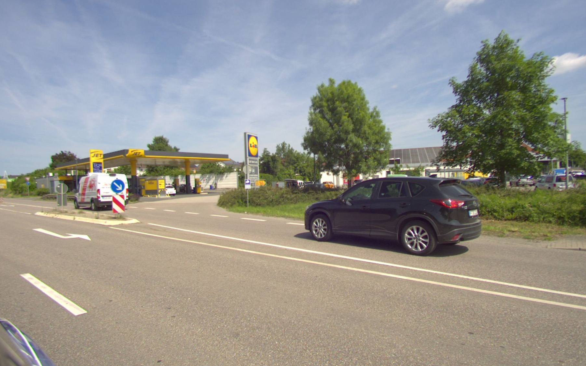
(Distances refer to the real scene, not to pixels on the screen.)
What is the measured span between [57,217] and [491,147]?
78.2ft

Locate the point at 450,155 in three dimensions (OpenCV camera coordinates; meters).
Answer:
(9.70, -1.65, 20.31)

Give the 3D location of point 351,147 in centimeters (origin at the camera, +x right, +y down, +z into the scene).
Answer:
(352, -206, 1965)

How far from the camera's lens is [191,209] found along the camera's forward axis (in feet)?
77.8

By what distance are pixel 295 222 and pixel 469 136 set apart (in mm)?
11140

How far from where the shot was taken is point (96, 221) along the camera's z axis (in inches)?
544

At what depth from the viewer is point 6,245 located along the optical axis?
8786 mm

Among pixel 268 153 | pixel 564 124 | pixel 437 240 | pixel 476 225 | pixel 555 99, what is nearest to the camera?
pixel 476 225

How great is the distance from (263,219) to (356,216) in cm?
829

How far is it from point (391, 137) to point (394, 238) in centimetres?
1456

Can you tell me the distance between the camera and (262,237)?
9613mm

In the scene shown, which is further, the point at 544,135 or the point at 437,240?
the point at 544,135

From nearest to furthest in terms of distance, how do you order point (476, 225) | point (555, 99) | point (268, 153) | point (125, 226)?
point (476, 225) → point (125, 226) → point (555, 99) → point (268, 153)

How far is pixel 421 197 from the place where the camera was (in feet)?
22.7

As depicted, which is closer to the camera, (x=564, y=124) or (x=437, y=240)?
(x=437, y=240)

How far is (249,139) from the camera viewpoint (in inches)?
1124

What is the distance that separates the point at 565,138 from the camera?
19014 millimetres

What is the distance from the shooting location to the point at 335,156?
20.0 metres

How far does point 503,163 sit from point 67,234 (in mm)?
21692

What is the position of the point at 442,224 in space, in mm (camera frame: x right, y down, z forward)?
(3033, 818, 6656)

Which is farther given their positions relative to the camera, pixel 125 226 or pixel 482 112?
pixel 482 112

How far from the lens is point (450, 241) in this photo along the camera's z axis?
6620 mm

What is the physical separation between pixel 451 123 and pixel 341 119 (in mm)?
6431
